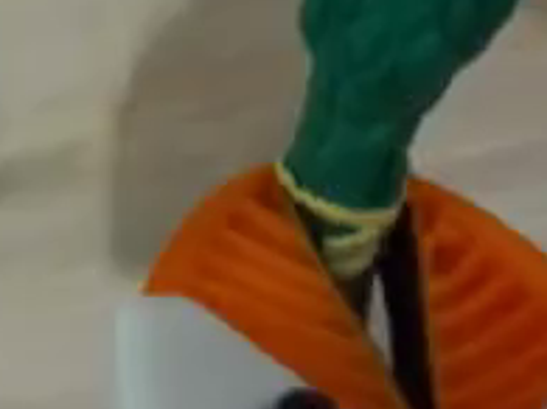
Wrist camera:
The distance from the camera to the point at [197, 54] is forty-one centimetres.
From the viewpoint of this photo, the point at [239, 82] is forty-one centimetres away.
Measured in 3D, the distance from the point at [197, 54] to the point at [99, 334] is twelve centimetres.
